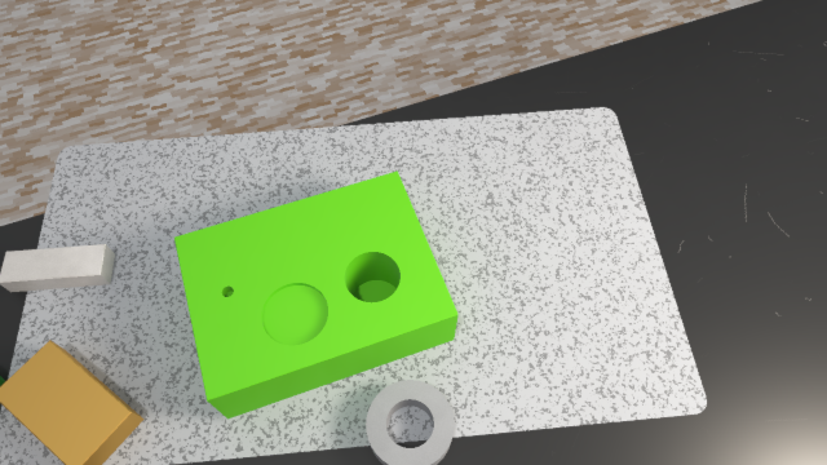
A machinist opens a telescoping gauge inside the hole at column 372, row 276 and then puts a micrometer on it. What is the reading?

4 cm.

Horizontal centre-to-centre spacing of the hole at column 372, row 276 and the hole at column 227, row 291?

10 cm.

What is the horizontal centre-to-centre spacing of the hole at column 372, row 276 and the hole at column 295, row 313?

6 cm.

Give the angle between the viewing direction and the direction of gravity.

29°.

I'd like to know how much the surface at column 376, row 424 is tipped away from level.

0°.

